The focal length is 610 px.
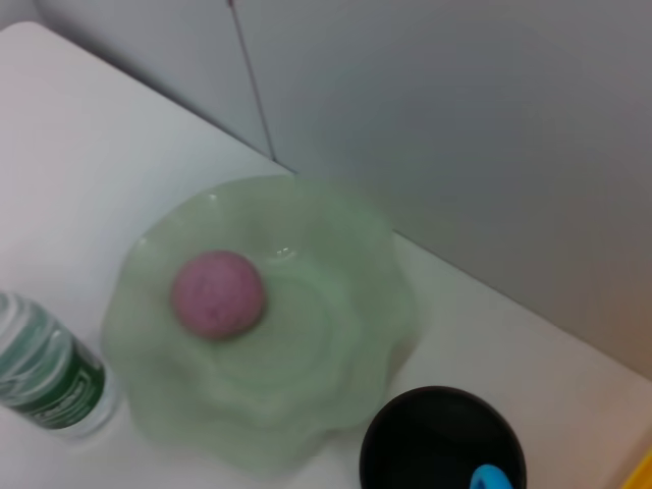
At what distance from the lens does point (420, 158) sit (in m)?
0.40

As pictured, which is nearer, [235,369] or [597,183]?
[597,183]

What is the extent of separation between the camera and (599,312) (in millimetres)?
403

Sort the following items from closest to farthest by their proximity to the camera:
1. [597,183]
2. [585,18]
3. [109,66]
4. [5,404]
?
[585,18]
[597,183]
[5,404]
[109,66]

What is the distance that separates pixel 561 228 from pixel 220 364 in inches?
10.09

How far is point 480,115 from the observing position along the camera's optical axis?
33.5cm

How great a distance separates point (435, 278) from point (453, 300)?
23 millimetres

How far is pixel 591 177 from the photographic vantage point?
1.034 ft

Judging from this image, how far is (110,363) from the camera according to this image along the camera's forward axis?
411mm

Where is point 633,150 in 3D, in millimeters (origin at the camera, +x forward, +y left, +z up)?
(286, -138, 44)

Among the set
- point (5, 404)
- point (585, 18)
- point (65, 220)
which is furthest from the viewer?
point (65, 220)

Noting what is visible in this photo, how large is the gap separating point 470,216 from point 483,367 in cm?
11.1

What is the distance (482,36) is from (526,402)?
255 millimetres

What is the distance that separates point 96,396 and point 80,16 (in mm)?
430

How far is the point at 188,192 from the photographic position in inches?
21.83

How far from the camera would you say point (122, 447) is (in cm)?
43.7

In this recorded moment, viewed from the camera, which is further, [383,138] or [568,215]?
[383,138]

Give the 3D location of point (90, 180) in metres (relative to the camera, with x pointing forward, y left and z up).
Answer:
(0.573, 0.224, 0.060)

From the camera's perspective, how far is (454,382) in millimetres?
439

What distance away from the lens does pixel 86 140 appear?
602 millimetres

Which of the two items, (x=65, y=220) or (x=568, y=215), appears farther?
(x=65, y=220)

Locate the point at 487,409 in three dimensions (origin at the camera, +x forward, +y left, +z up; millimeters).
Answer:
(329, -82, -87)

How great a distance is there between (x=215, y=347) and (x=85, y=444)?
111 mm
